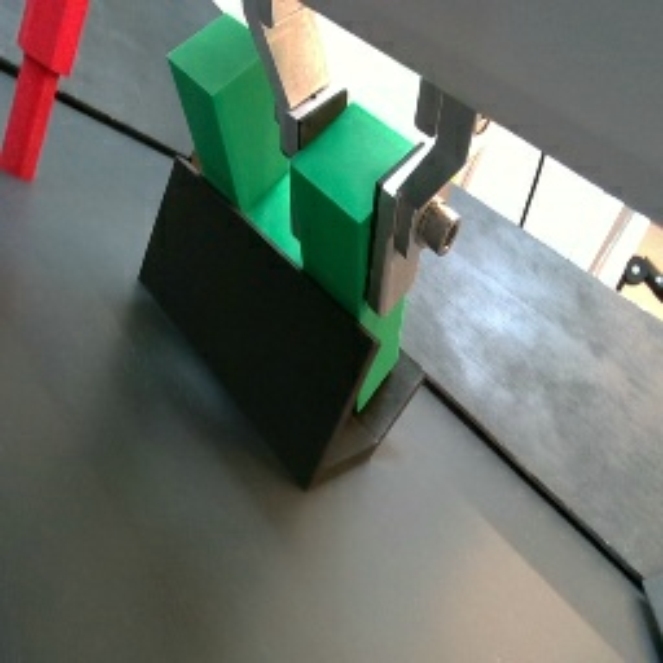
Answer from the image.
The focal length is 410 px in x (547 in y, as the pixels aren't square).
How far is the point at [304, 428] from where the picture was taken in centimeters? Reply in plain English.
=> The distance between the lens and the point at [304, 428] is 14.9 cm.
depth from camera for the point at [226, 620]
In centimeters, please. Reply in plain English.
=> Looking through the camera, the point at [226, 620] is about 9.3 cm away.
whats closer to the camera the point at [16, 402] or the point at [397, 488]
Reply in plain English.
=> Out of the point at [16, 402] and the point at [397, 488], closest to the camera is the point at [16, 402].
The point at [102, 573] is how far from the camera in centimeters? Reply in plain English.
=> The distance between the lens and the point at [102, 573] is 8.5 cm.
